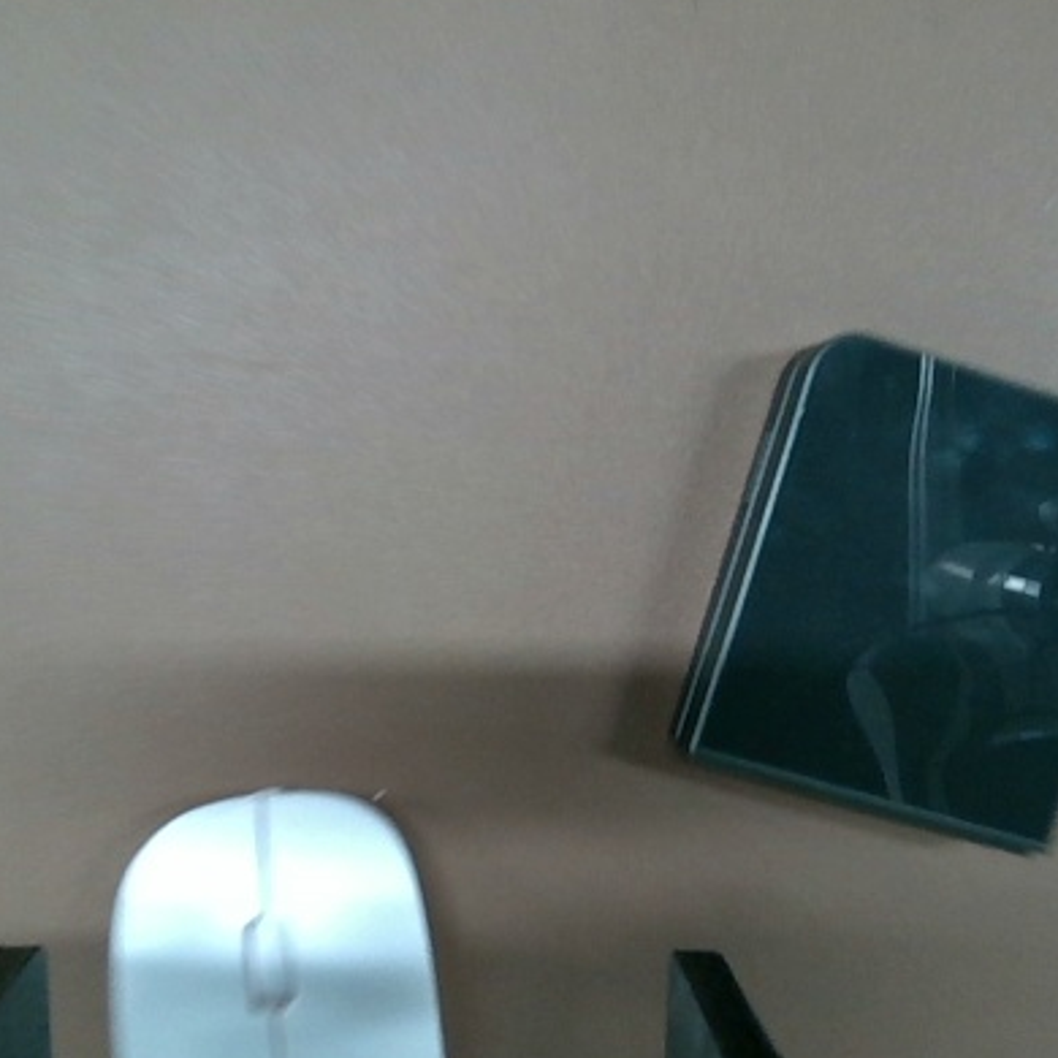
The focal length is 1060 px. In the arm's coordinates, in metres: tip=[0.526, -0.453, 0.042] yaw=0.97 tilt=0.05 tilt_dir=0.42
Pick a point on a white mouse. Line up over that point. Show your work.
White mouse: pixel (275, 1021)
Where the gripper would land: (364, 891)
Gap right in the image ≈ -0.017 m
Gap up in the image ≈ -0.021 m
Image right, in the arm's axes = (cos(yaw), sin(yaw)) = (cos(0.97), sin(0.97)) = (0.565, 0.825)
Image up, in the arm's axes = (-sin(yaw), cos(yaw)) = (-0.825, 0.565)
Move = gap right * image right + gap up * image up = -0.017 * (0.565, 0.825) + (-0.021) * (-0.825, 0.565) = (0.008, -0.026) m
New position = tip + move = (0.526, -0.453) + (0.008, -0.026) = (0.534, -0.479) m
Length of the move = sqrt(0.008^2 + (-0.026)^2) = 0.027 m
Lined up already (within 0.02 m)? 0.027 >= 0.02, so no
